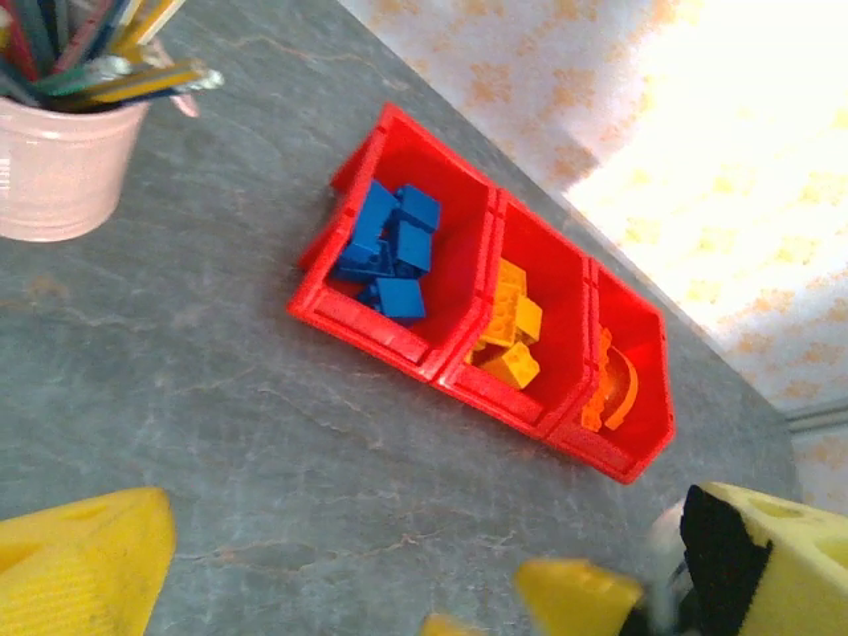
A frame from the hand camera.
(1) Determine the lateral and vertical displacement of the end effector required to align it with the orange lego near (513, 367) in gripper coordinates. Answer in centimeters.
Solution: right 7.4 / down 15.3
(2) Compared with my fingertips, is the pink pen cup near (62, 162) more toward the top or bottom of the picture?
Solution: top
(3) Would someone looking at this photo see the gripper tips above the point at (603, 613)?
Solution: yes
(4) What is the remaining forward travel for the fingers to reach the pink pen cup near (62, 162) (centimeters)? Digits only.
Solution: 18.0
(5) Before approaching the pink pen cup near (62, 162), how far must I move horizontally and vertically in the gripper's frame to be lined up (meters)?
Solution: left 0.171 / up 0.033
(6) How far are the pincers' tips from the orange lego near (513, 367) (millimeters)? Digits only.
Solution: 349
